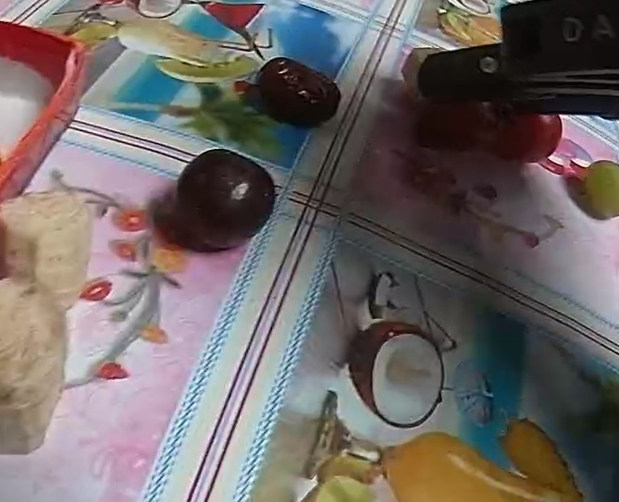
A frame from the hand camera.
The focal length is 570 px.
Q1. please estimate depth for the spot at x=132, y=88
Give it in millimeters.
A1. 197

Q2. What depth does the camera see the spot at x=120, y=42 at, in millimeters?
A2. 212

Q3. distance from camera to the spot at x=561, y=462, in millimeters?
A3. 149

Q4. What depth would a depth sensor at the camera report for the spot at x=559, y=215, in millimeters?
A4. 218

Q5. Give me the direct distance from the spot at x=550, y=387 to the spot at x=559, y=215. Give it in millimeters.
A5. 83

